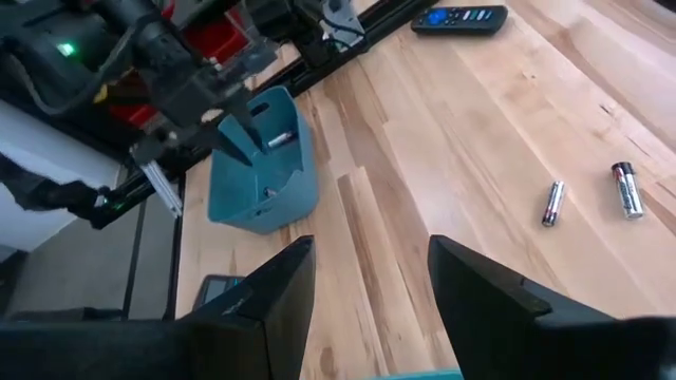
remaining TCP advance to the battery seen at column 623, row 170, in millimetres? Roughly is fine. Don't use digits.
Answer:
one hundred ninety-four millimetres
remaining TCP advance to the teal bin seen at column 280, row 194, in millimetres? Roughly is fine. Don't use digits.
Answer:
three hundred four millimetres
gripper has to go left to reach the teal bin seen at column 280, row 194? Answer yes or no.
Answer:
yes
